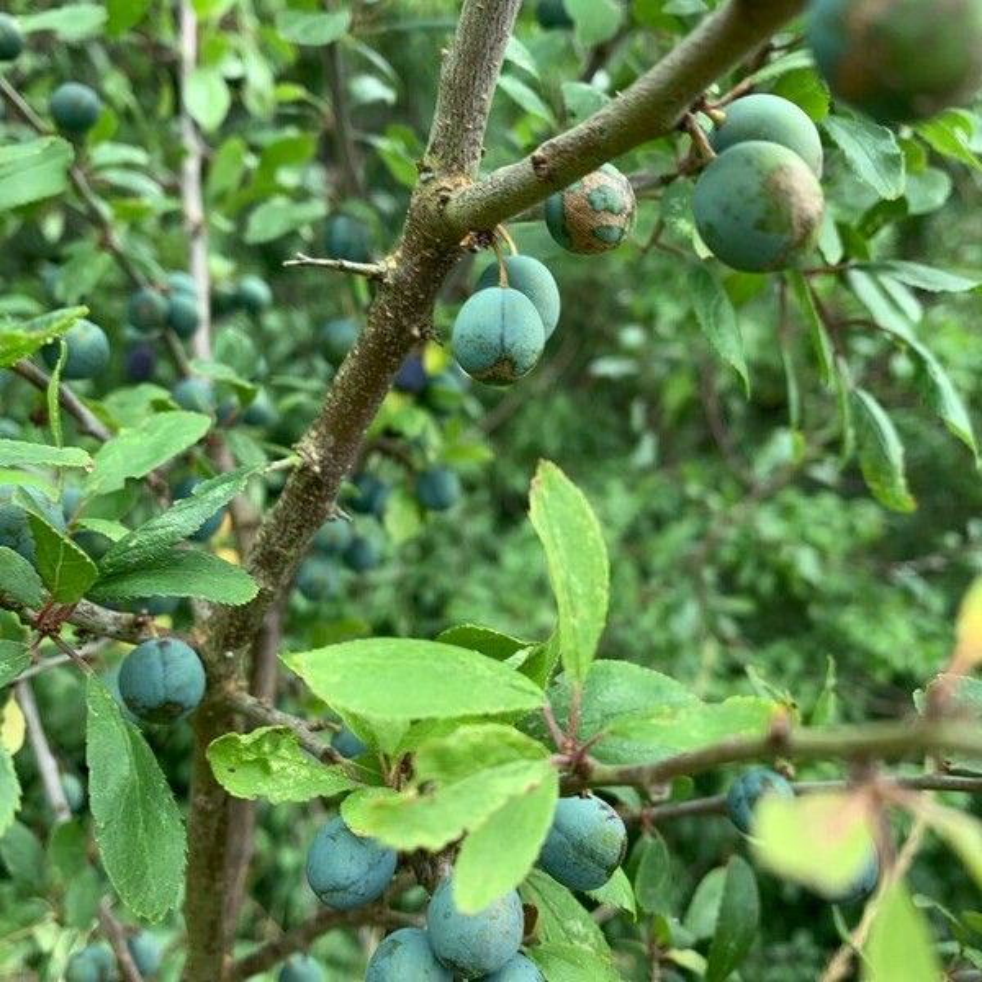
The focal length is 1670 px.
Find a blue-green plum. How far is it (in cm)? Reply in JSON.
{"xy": [758, 207], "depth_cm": 19.6}
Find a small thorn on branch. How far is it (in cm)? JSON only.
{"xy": [341, 265], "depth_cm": 22.7}
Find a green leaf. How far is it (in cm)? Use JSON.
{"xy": [411, 681], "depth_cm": 19.0}
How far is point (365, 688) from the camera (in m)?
0.187
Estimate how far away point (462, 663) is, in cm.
19.5
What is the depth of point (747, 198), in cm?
19.7
